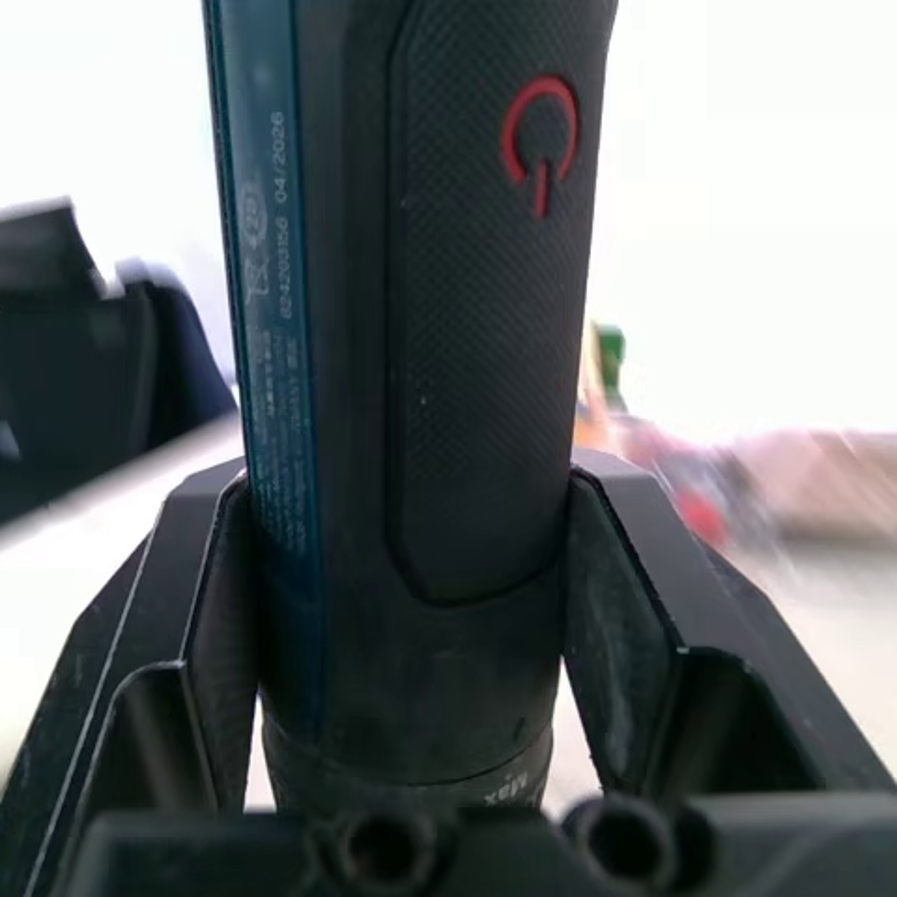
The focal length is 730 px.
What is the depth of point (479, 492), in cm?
7.0
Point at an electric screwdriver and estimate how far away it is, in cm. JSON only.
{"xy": [408, 141], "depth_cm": 5.9}
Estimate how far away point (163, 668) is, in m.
0.059
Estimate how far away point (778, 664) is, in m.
0.058
